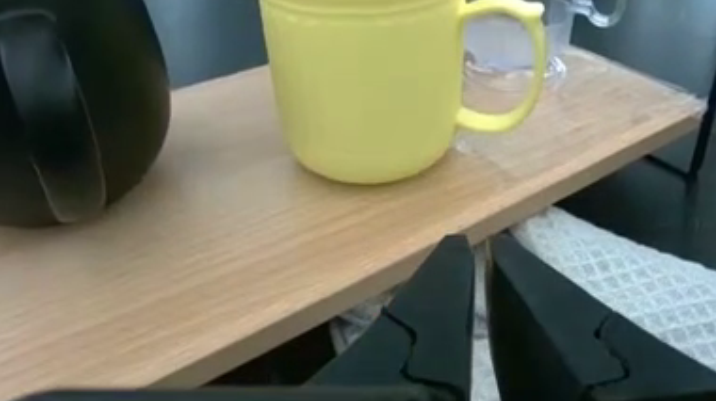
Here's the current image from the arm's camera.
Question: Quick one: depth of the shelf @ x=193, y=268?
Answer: around 9.6in

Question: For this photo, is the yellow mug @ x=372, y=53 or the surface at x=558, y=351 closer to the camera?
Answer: the surface at x=558, y=351

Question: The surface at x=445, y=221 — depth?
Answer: around 9.9in

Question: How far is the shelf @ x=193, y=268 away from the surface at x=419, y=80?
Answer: around 4.5in

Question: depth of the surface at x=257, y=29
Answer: around 21.9in

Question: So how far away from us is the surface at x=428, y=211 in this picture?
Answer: around 10.1in

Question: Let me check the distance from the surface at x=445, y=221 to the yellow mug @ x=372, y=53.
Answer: around 2.9in

